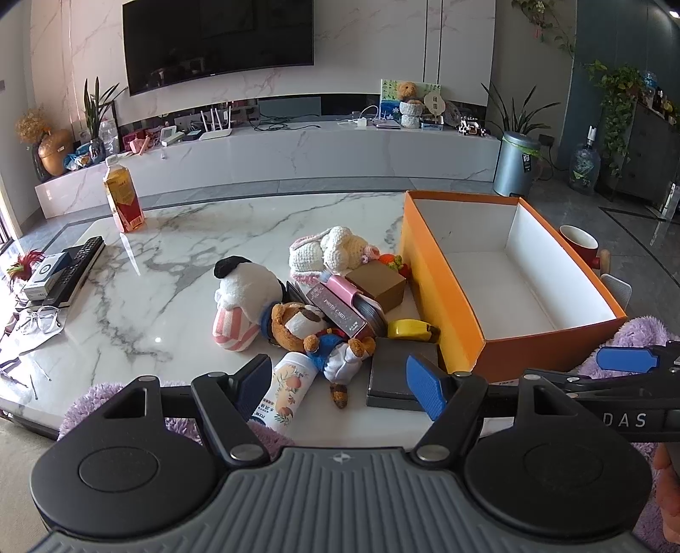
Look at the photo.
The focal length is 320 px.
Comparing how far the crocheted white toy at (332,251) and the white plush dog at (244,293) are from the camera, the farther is the crocheted white toy.
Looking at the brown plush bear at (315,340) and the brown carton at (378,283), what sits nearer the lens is the brown plush bear.
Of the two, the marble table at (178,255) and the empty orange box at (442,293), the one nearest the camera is the empty orange box.
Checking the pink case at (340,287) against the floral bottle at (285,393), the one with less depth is the floral bottle.
